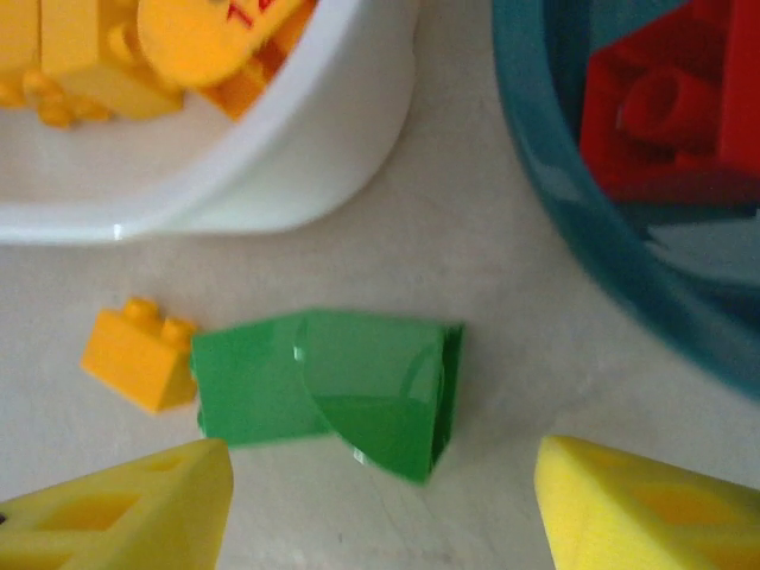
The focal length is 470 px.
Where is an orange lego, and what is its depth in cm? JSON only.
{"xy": [138, 350], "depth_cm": 13.2}
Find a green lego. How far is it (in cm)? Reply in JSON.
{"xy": [371, 379], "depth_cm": 9.4}
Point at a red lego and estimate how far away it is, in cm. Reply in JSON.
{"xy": [671, 107], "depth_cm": 9.0}
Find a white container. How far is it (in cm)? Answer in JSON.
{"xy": [188, 171], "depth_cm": 6.8}
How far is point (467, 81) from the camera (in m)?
0.122
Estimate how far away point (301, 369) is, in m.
0.099
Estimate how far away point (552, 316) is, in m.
0.113
